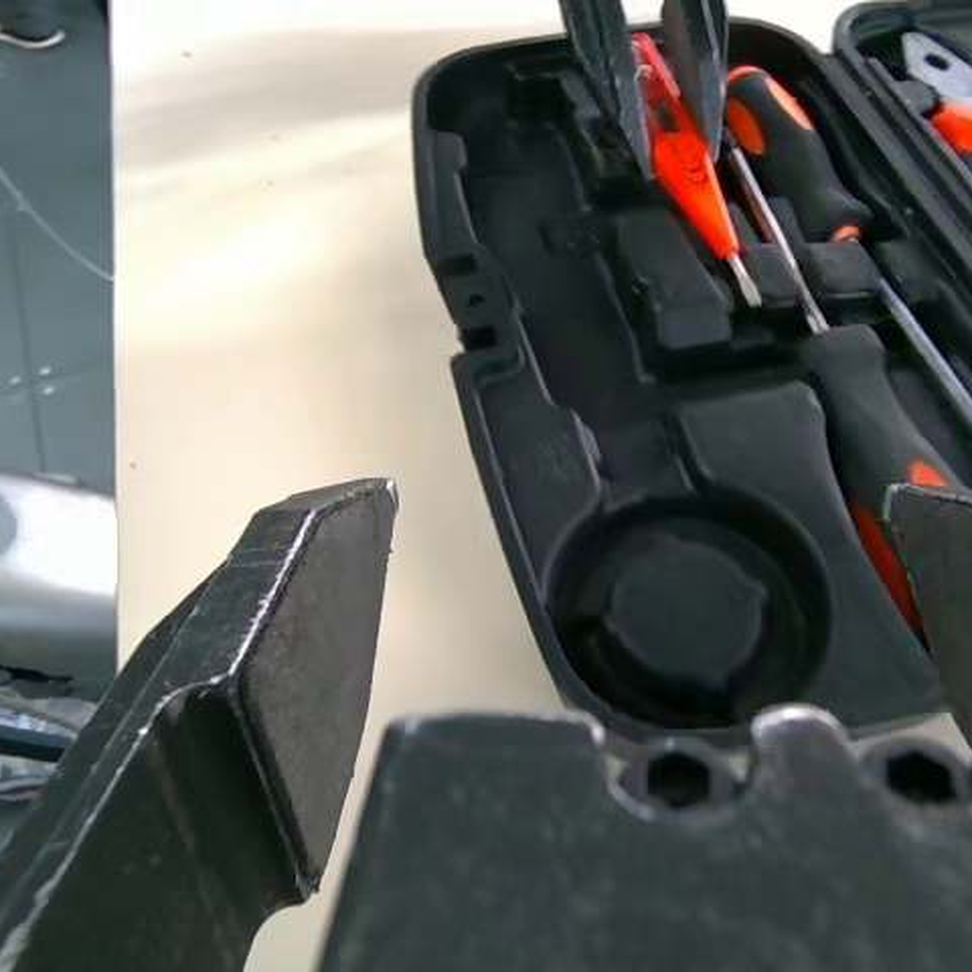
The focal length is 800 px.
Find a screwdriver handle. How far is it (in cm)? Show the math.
Location: (772, 130)
Edge pixels: (760, 175), (819, 137)
Span in the image = sqrt((819 - 760)^2 + (175 - 137)^2) = 70 px
True span: about 2.1 cm
Depth = focal length * true span / span in the image = 800 * 2.1 / 70 = 24.0 cm
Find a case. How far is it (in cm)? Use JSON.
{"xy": [695, 578], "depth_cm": 17.6}
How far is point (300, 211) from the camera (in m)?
0.27
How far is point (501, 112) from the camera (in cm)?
25.7
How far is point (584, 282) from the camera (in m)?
0.23
